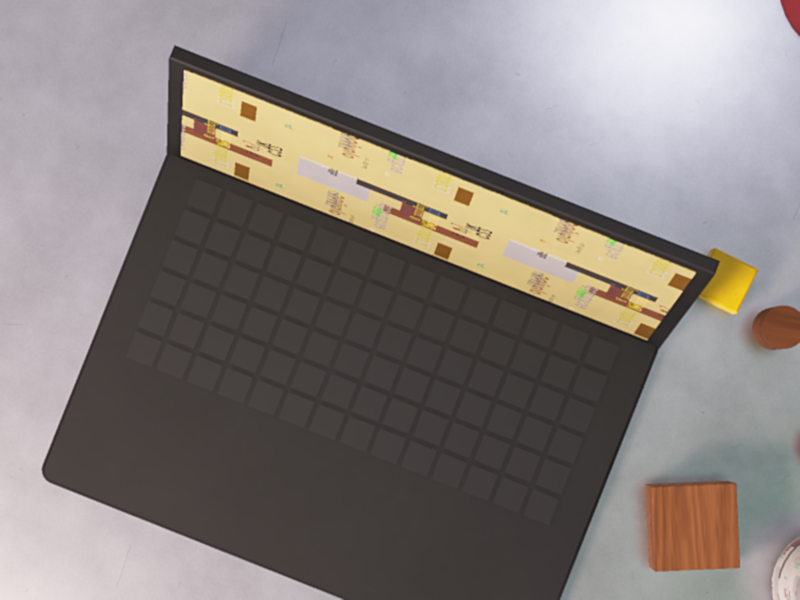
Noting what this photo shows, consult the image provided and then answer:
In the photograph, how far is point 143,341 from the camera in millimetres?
1859

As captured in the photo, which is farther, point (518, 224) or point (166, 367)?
point (166, 367)

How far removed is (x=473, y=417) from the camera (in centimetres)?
185.8

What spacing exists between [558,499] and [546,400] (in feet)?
0.189

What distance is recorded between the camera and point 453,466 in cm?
185.7

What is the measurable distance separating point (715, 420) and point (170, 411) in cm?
31.6

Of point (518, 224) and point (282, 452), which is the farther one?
point (282, 452)

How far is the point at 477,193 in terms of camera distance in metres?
1.700

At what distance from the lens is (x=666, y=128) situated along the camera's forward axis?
187.5cm

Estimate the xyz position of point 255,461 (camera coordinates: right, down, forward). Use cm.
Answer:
(-8.3, 9.3, 185.9)

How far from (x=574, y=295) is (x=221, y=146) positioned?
21.6 centimetres

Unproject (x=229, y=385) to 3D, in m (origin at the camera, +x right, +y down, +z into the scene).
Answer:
(-0.099, 0.049, 1.859)

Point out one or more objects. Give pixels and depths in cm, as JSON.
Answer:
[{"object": "block", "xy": [728, 282], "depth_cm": 184.5}, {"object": "laptop", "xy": [364, 353], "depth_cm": 185.9}]

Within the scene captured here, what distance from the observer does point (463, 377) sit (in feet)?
6.098

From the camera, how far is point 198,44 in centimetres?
187.7

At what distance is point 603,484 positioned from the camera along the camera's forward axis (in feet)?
6.099

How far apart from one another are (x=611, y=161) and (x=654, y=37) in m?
0.077
